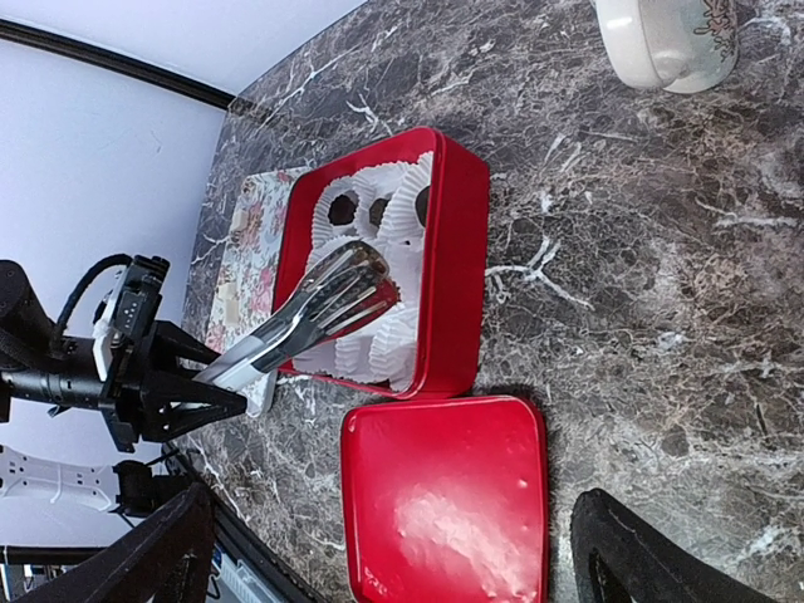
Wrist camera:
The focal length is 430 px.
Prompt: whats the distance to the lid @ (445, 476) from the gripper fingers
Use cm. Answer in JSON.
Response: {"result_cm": 21.0}

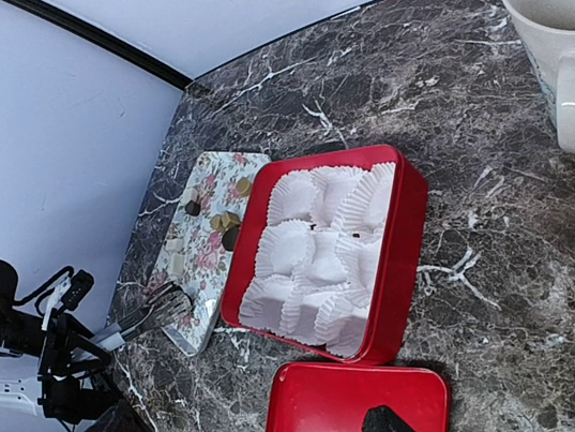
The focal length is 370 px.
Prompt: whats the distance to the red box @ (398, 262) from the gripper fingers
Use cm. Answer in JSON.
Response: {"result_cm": 22.1}

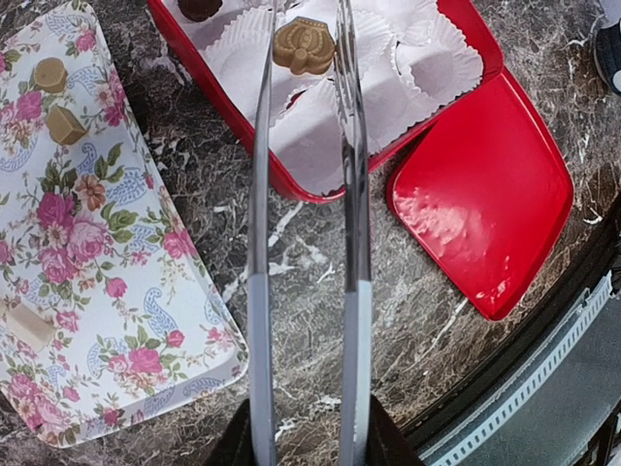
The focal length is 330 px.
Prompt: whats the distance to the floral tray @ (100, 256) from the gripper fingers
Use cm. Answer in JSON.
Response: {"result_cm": 17.5}

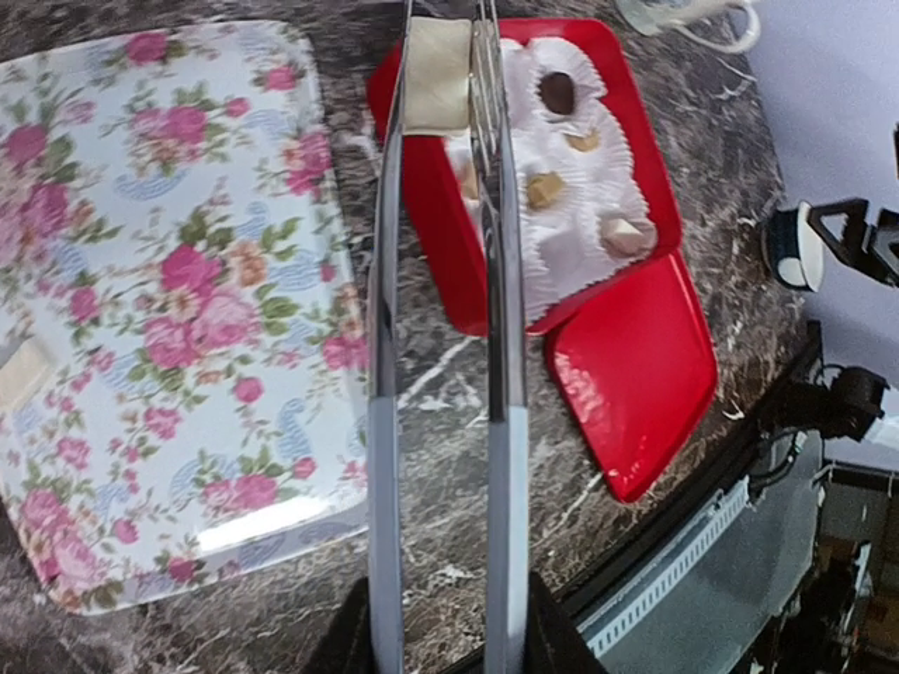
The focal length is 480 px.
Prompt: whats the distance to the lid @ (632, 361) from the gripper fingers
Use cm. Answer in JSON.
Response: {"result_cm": 33.1}

